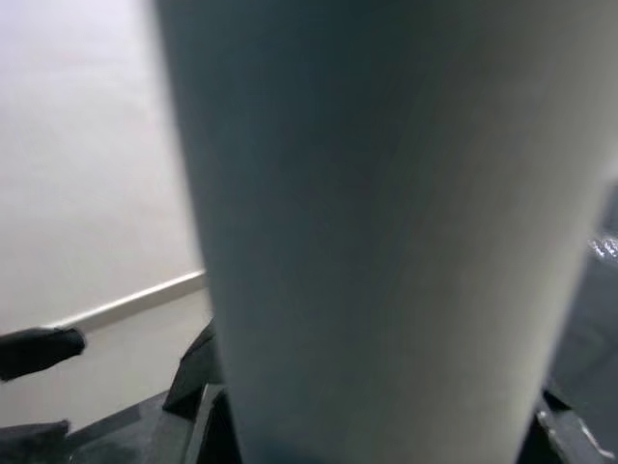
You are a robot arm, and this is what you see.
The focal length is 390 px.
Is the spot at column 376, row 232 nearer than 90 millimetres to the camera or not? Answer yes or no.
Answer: yes
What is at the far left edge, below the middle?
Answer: It's a dark, blunt-ended piece that looks like a black gripper fingertip.
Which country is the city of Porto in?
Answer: Portugal
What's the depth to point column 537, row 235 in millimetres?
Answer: 50 millimetres
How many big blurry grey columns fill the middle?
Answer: Just one.
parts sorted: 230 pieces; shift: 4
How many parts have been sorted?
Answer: 230 pieces
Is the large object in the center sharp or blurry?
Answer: It is blurry, as it's very close to the camera.
